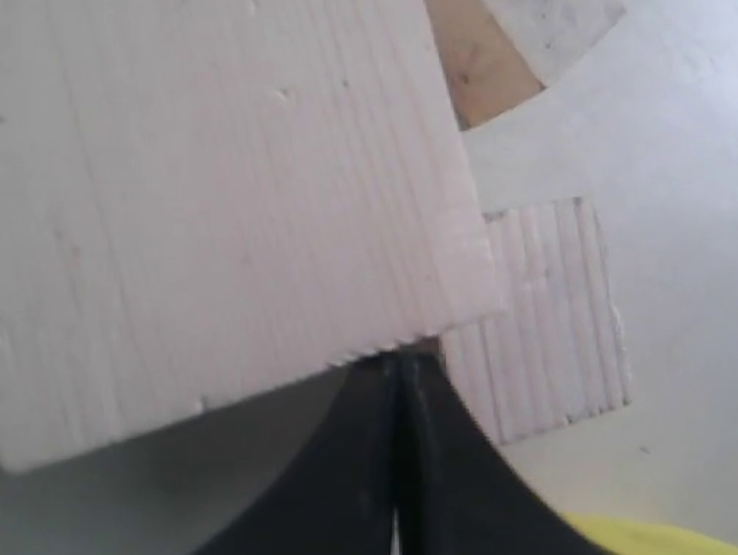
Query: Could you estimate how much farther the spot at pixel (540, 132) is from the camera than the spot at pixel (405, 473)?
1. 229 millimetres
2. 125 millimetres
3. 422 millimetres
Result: 2
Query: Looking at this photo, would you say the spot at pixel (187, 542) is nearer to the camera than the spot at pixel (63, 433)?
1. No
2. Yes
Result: 1
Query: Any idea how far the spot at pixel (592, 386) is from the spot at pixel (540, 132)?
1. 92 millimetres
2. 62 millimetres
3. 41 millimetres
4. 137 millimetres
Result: 1
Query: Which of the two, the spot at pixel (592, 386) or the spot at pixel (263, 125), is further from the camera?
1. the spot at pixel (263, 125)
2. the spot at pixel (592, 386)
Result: 2
